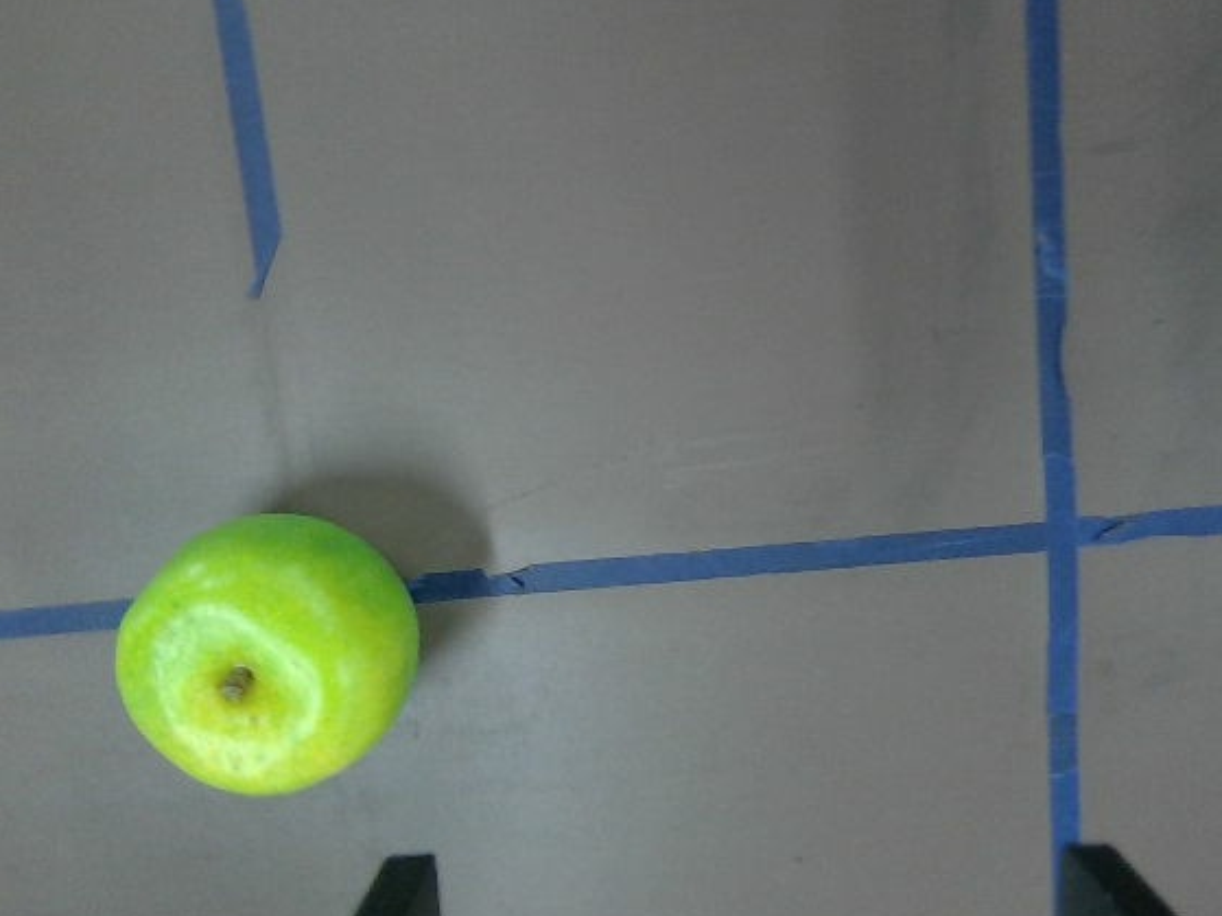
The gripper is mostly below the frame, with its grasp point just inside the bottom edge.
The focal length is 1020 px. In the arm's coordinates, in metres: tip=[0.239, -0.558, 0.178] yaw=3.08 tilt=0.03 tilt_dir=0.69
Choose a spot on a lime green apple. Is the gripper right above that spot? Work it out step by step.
Lime green apple: at (267, 654)
Spot straight below the gripper: (716, 609)
Gap right in the image ≈ -0.125 m
Gap up in the image ≈ 0.003 m
Image right, in the arm's axes = (cos(yaw), sin(yaw)) = (cos(3.08), sin(3.08)) = (-0.998, 0.062)
Image up, in the arm's axes = (-sin(yaw), cos(yaw)) = (-0.062, -0.998)
Move = gap right * image right + gap up * image up = -0.125 * (-0.998, 0.062) + 0.003 * (-0.062, -0.998) = (0.125, -0.011) m
Goal = tip + move = (0.239, -0.558) + (0.125, -0.011) = (0.364, -0.569) m
Length of the move = sqrt(0.125^2 + (-0.011)^2) = 0.125 m
Lined up (within 0.02 m)? 0.125 >= 0.02, so no
